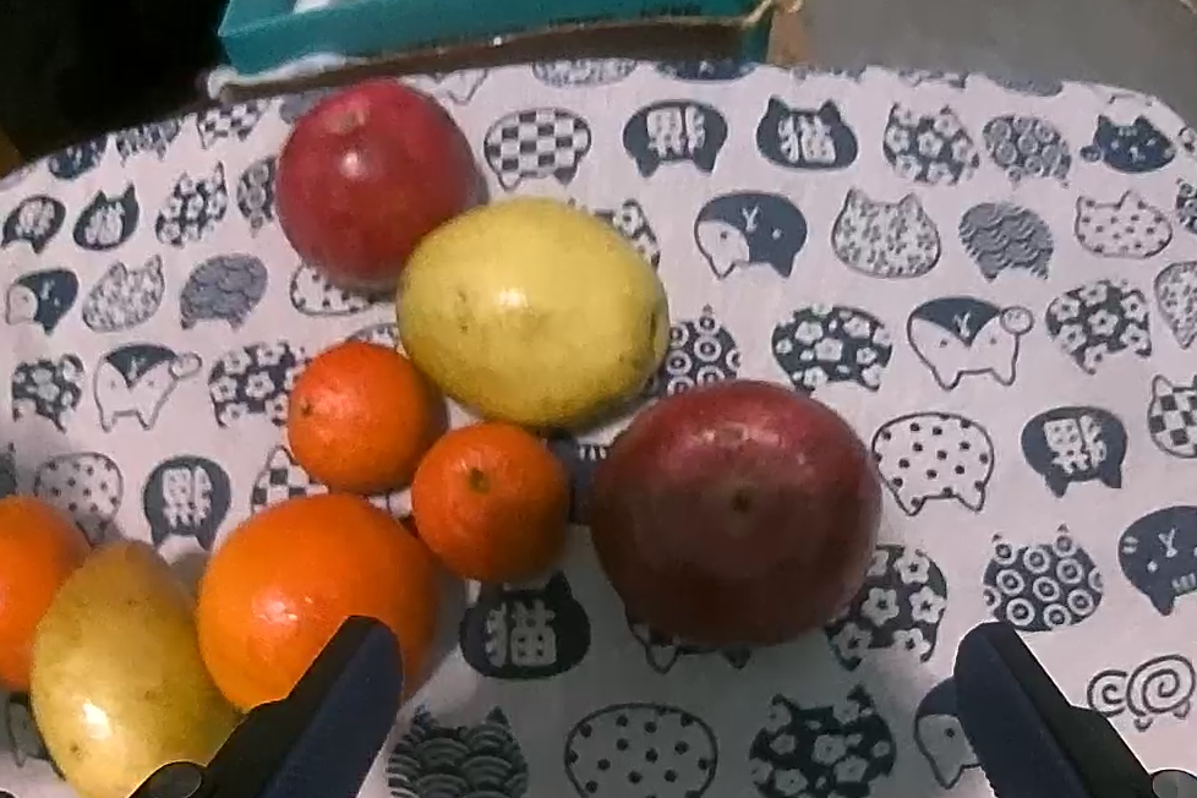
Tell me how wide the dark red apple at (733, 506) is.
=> 70 millimetres
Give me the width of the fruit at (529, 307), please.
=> 72 millimetres
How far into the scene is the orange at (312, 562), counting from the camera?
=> 161 millimetres
